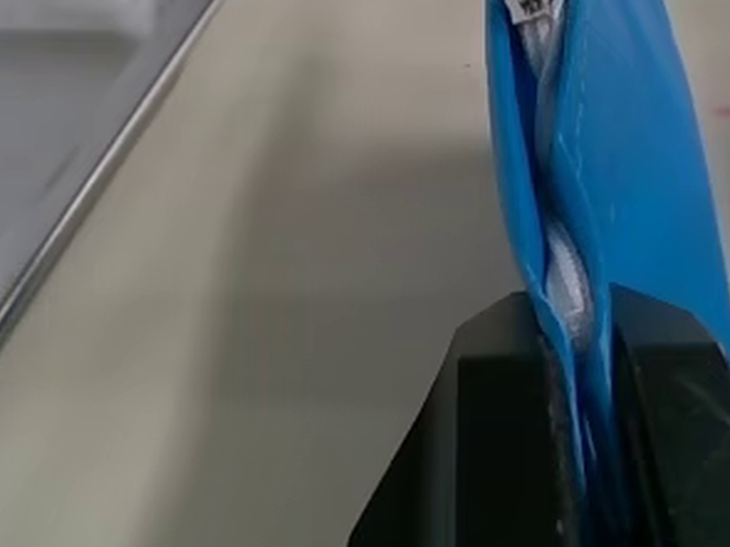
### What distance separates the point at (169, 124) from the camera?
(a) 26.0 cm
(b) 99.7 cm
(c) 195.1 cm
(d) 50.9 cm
a

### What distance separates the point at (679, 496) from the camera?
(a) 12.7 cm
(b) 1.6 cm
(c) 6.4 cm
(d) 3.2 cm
c

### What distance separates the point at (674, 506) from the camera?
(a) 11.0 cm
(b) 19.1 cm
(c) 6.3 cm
c

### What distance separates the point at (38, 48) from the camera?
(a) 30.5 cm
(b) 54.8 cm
a

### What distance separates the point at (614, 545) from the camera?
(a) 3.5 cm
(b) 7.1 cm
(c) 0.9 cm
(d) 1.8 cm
b

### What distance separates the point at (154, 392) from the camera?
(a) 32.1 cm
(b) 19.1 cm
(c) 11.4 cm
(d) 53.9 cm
b

